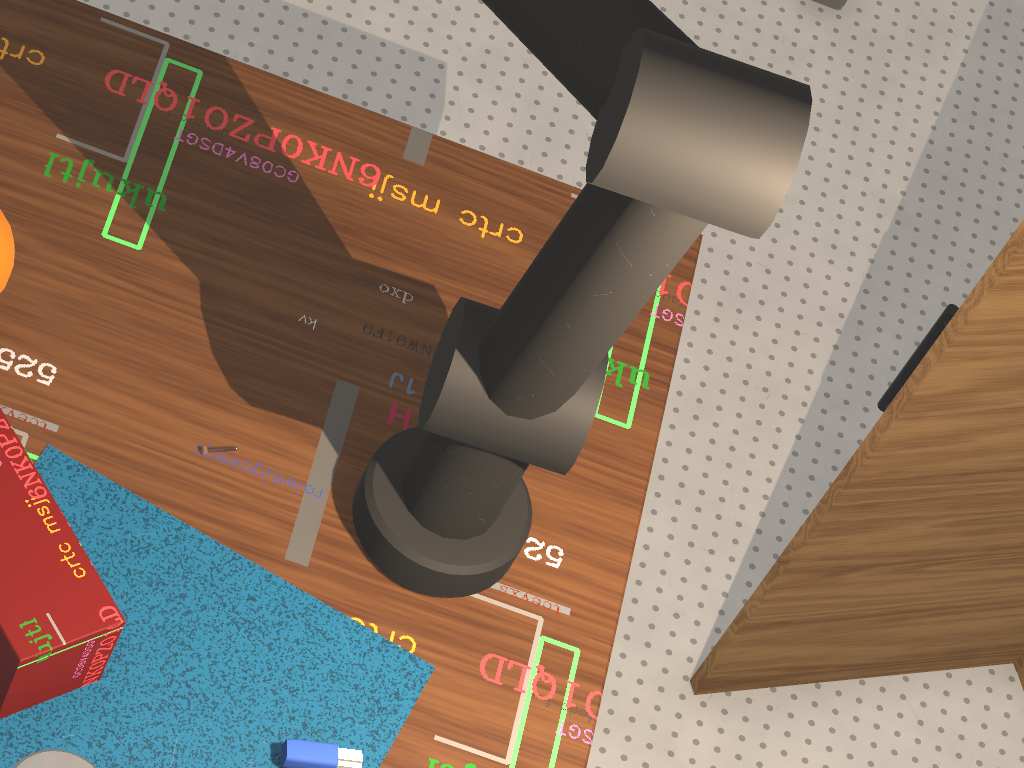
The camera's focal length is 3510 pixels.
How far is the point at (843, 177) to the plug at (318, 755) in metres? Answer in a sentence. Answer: distance from the point at (843, 177) to the plug at (318, 755) is roughly 1.49 meters
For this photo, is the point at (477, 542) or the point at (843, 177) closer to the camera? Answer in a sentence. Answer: Of the point at (477, 542) and the point at (843, 177), the camera is closer to the point at (477, 542).
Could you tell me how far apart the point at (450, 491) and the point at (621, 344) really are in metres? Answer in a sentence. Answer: The 3D distance between the point at (450, 491) and the point at (621, 344) comes to 0.25 meters.
